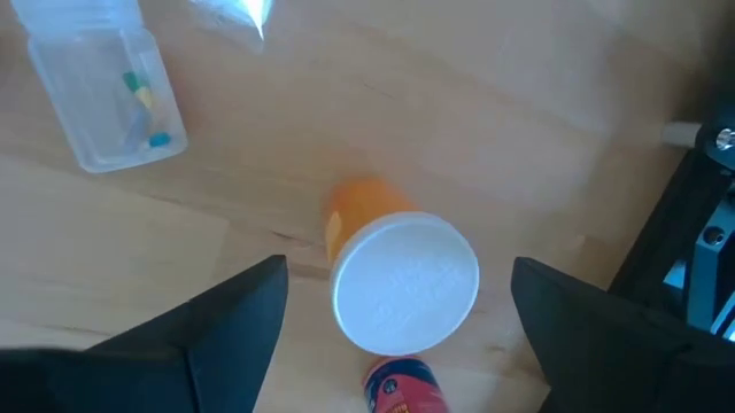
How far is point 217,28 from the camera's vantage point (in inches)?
5.32

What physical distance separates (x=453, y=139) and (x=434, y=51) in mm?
37

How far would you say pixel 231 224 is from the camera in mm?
156

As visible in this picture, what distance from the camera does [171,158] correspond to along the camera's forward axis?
5.70 inches

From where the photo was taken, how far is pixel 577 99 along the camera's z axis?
16.7 cm

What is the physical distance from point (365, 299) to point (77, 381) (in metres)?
0.072

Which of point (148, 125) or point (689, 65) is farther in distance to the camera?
point (689, 65)

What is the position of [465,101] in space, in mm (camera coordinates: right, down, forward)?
(42, -45, 159)

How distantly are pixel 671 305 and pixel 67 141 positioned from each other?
27.3 cm

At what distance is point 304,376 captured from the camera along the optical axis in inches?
7.23

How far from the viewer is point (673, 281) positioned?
0.182 m

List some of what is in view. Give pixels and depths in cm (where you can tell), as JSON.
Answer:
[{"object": "white cap", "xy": [401, 281], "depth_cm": 10.4}, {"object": "clear vial", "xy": [103, 85]}]

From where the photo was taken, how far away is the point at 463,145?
0.164 metres

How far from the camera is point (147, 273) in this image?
15.5 centimetres

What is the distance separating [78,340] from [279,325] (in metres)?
0.121

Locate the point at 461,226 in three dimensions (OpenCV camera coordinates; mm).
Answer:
(44, 9, 175)

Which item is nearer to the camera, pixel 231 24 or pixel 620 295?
pixel 231 24
